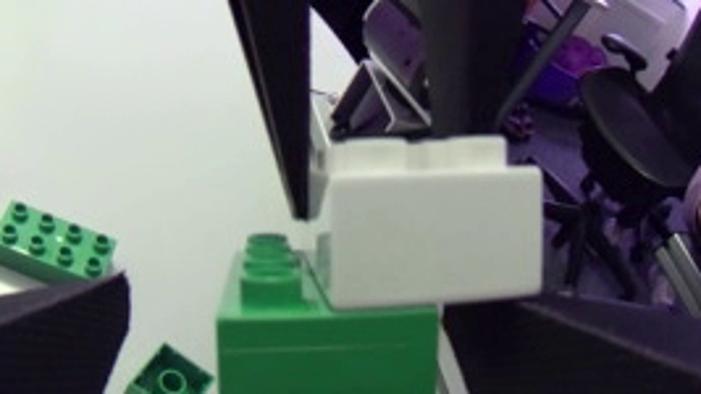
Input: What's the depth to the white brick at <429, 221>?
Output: approx. 9 cm
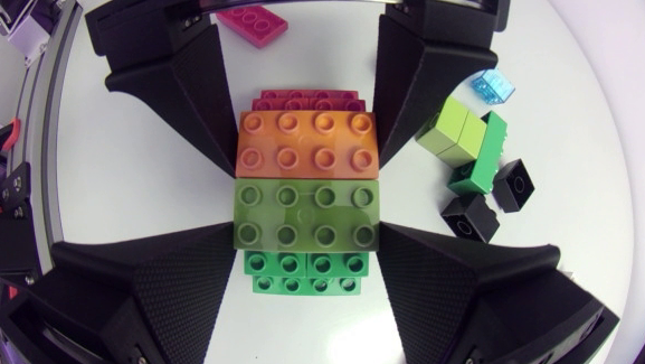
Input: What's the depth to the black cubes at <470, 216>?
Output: approx. 14 cm
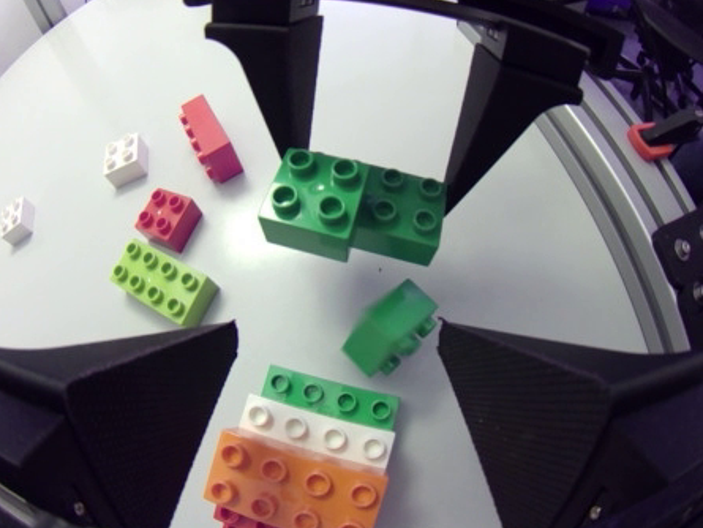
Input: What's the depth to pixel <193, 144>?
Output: approx. 21 cm
